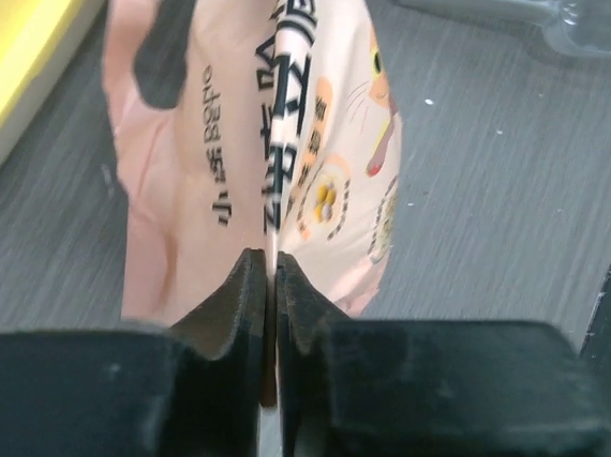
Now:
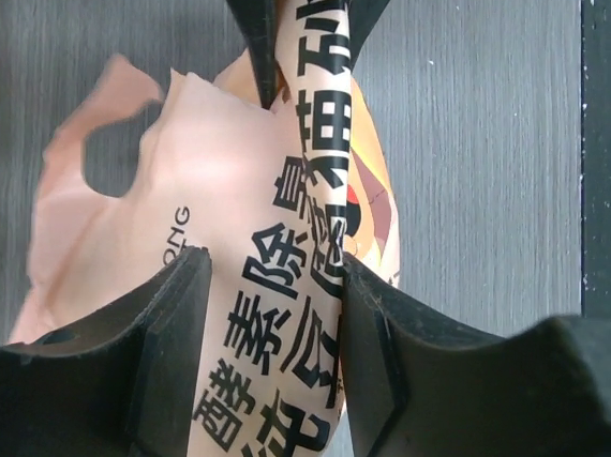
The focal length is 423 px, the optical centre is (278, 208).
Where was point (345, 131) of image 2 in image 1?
moved
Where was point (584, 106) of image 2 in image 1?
out of view
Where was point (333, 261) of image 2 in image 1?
moved
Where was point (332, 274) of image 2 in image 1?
moved
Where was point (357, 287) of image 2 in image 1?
on the gripper
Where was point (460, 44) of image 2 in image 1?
[531, 127]
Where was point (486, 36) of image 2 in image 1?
[557, 131]
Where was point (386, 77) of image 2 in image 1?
[454, 128]
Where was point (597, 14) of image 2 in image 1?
out of view
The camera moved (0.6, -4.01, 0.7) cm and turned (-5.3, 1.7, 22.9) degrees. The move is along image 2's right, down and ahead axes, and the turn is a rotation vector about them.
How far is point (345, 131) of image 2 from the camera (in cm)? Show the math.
Match in image 1: it moved, so can't triangulate
Depth by eye ≈ 12.1 cm
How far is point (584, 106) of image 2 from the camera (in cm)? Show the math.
Match in image 1: out of view, so can't triangulate
Depth by eye ≈ 33.2 cm
